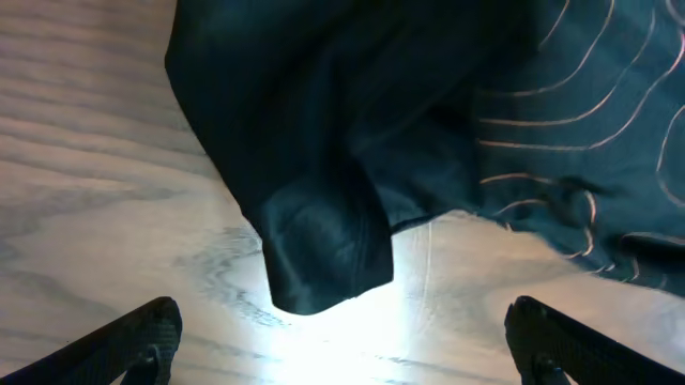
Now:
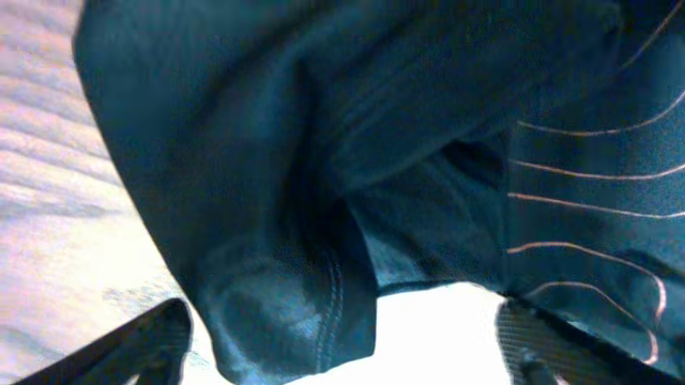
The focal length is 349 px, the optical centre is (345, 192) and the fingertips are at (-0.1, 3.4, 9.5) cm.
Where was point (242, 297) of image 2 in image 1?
[297, 230]
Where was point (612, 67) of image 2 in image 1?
[529, 51]
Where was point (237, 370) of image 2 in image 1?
[293, 296]
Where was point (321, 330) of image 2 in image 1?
[354, 257]
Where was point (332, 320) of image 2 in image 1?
[362, 247]
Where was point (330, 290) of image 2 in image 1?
[359, 222]
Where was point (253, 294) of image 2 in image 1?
[305, 226]
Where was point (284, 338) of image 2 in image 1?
[328, 264]
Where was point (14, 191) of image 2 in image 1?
[101, 185]
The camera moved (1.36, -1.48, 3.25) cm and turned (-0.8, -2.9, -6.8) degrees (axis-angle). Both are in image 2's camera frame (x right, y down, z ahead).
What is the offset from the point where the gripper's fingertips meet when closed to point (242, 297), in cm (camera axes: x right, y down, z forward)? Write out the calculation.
Same point in image 1: (297, 230)
Lens distortion: small
Without the rotation = (297, 230) rotated by (0.8, 2.9, 6.8) degrees = (311, 220)
Shift in y = 220 − 297 = -77 px
Pixels from centre = 220 − 192 = 28 px
Depth = (focal length × move down − pixels from centre × move ahead) ÷ shift = (349 × (-1.48) − 28 × 3.25) ÷ (-77) = (-516.52 − 91) ÷ (-77) = -607.52 ÷ (-77) = 7.9 cm
Right of the camera = (x − centre x) × depth ÷ focal length = (242 − 345) × 7.9 ÷ 349 = -2.3 cm
Down from the camera = (y − centre y) × depth ÷ focal length = (297 − 192) × 7.9 ÷ 349 = 2.4 cm
Offset = (right, down, depth) − fingertips = (-2.3, 2.4, 7.9) − (-0.1, 3.4, 9.5) = (-2.2, -1.0, -1.6) cm
Would closing now pinch that exact spot? maybe
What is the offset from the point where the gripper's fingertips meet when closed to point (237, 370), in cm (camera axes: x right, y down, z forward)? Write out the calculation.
Same point in image 1: (293, 296)
Lens distortion: small
Without the rotation = (293, 296) rotated by (0.8, 2.9, 6.8) degrees = (300, 284)
Shift in y = 284 − 370 = -86 px
Pixels from centre = 284 − 192 = 92 px
Depth = (focal length × move down − pixels from centre × move ahead) ÷ shift = (349 × (-1.48) − 92 × 3.25) ÷ (-86) = (-516.52 − 299) ÷ (-86) = -815.52 ÷ (-86) = 9.5 cm
Right of the camera = (x − centre x) × depth ÷ focal length = (237 − 345) × 9.5 ÷ 349 = -2.9 cm
Down from the camera = (y − centre y) × depth ÷ focal length = (370 − 192) × 9.5 ÷ 349 = 4.8 cm
Offset = (right, down, depth) − fingertips = (-2.9, 4.8, 9.5) − (-0.1, 3.4, 9.5) = (-2.8, 1.4, 0.0) cm
Would closing now pinch that exact spot? maybe
